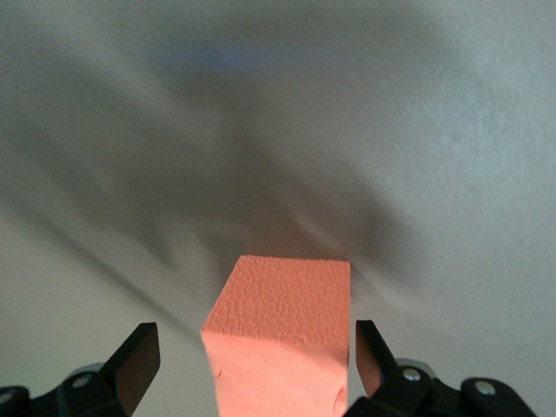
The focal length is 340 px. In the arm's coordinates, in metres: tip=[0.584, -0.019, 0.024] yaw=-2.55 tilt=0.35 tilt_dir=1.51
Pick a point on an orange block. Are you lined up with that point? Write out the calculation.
Orange block: at (274, 334)
Spot straight below the gripper: (258, 332)
Gap right in the picture ~ 0.014 m
Gap up in the picture ~ 0.022 m
Picture right, in the arm's axes = (cos(yaw), sin(yaw)) = (cos(-2.55), sin(-2.55)) = (-0.830, -0.558)
Picture up, in the arm's axes = (-sin(yaw), cos(yaw)) = (0.558, -0.830)
Move = gap right * picture right + gap up * picture up = 0.014 * (-0.830, -0.558) + 0.022 * (0.558, -0.830) = (0.001, -0.026) m
Goal = tip + move = (0.584, -0.019) + (0.001, -0.026) = (0.585, -0.045) m
Distance to move = sqrt(0.001**2 + (-0.026)**2) = 0.026 m
Lined up (within 0.02 m)? 0.026 >= 0.02, so no
